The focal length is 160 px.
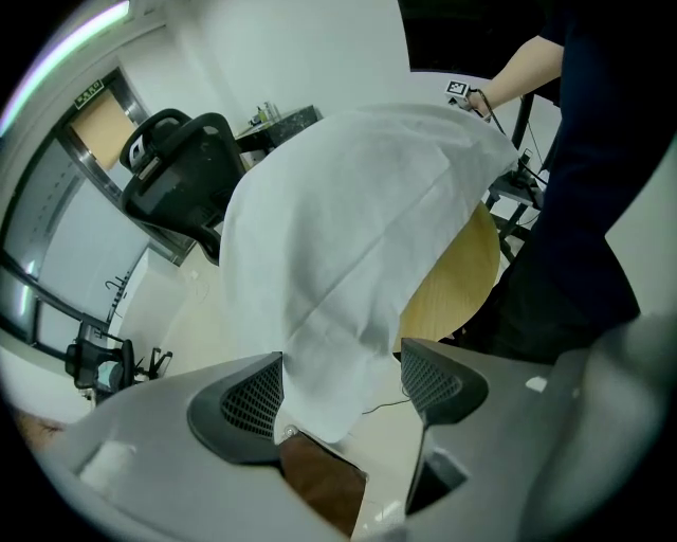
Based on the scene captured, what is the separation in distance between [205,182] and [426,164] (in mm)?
710

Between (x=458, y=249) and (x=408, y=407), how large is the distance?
33.22 inches

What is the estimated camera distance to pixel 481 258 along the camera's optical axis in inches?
9.67

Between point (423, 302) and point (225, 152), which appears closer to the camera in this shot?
point (423, 302)

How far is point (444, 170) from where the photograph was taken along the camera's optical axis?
150 millimetres

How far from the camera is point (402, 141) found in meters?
0.142

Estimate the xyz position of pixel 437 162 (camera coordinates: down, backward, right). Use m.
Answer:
(-0.120, -0.148, 0.110)

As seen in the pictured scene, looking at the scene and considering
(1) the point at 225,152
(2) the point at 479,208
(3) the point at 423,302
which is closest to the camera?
(3) the point at 423,302

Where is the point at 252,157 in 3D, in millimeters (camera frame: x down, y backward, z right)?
(-1278, -1510, -1044)

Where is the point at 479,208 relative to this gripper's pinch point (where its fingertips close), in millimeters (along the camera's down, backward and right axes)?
(-188, -178, 311)

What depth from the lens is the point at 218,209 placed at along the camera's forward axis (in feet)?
1.934

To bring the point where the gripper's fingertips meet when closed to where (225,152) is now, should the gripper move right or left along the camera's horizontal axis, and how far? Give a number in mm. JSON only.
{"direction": "left", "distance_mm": 402}

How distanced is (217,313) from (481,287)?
5.568ft

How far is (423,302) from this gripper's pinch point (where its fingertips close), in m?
0.179

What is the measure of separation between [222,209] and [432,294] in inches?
32.91

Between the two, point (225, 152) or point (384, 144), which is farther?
point (225, 152)

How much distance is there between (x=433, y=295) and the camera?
238 millimetres

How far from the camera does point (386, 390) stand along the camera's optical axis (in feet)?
2.267

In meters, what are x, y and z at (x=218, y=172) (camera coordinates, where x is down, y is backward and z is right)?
(-0.347, -0.449, -0.453)

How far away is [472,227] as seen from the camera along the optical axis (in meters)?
0.272

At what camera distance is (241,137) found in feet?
3.199

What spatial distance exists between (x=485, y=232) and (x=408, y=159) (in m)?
0.264

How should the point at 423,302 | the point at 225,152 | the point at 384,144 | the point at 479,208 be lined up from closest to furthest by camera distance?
the point at 384,144 → the point at 423,302 → the point at 479,208 → the point at 225,152

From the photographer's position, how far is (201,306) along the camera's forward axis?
4.158ft

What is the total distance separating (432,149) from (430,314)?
0.231 meters
